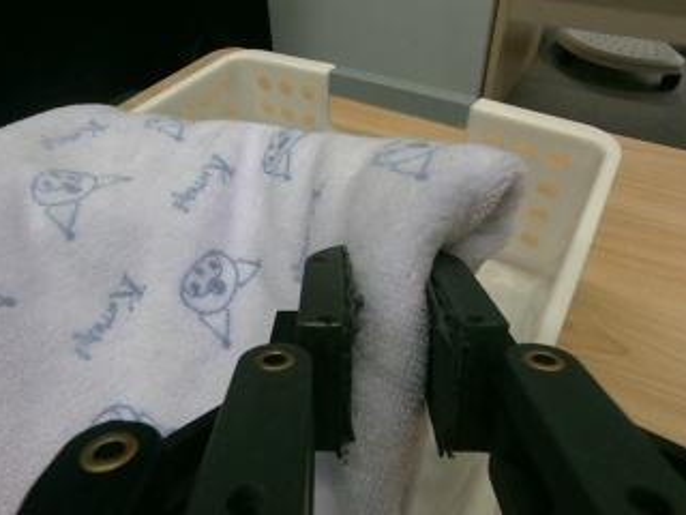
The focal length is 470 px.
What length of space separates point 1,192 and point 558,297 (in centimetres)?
16.4

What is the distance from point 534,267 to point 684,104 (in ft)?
5.228

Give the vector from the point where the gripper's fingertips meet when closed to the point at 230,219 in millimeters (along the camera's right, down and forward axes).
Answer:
(-41, -17, 22)

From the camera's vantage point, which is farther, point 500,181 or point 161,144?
point 161,144

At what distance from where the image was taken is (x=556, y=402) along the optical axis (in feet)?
0.198

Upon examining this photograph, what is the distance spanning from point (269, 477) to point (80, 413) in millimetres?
71

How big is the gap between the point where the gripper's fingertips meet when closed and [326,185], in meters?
0.032

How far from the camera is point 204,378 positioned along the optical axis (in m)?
0.101

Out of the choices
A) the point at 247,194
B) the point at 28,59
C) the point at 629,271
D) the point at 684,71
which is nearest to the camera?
the point at 247,194

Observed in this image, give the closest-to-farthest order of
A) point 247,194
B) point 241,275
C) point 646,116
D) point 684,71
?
1. point 241,275
2. point 247,194
3. point 646,116
4. point 684,71

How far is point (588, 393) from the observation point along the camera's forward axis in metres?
0.062

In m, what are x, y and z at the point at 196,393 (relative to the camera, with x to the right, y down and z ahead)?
(-0.031, 0.029, 0.099)

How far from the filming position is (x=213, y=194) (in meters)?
0.142

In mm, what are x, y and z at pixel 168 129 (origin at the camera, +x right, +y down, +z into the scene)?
(-65, -47, 171)

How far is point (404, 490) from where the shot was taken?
0.083 meters

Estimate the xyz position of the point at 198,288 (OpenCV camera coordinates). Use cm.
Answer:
(-3.7, 0.8, 11.9)

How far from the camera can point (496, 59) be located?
1233mm

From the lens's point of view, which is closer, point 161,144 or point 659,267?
point 161,144

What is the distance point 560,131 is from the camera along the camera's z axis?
0.649 ft

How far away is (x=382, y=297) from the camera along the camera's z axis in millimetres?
90

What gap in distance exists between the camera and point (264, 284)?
4.53 inches

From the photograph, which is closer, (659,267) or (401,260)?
(401,260)

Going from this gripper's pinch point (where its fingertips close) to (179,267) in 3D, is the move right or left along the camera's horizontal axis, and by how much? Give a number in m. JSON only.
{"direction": "left", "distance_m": 0.052}

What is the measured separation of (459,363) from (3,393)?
9.6cm

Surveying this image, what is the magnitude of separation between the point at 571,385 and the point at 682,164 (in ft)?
1.065

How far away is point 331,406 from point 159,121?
0.142 m

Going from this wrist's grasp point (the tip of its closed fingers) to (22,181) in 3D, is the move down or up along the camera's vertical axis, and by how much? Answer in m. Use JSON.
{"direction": "up", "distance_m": 0.029}
